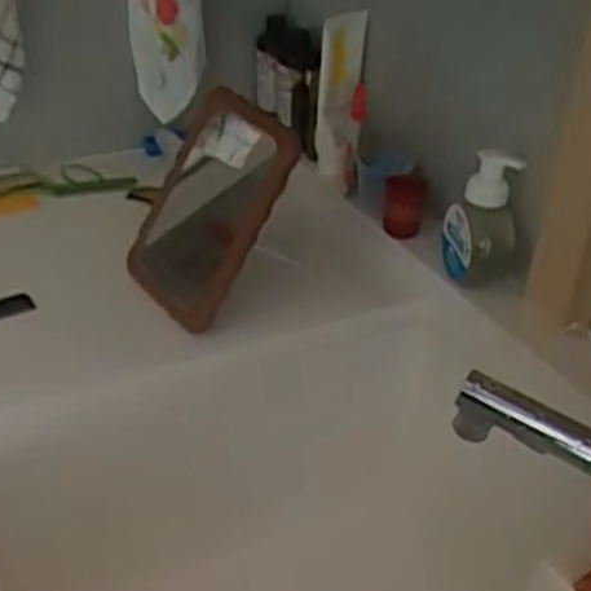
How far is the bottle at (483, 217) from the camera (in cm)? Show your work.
Edges: (489, 149), (472, 285)
Physical span: about 13.8 cm
Apparent span = sqrt((489 - 472)^2 + (285 - 149)^2) = 137 px
Focal length: about 850 px
Depth = focal length * physical span / apparent span = 850 * 13.8 / 137 = 85.6 cm
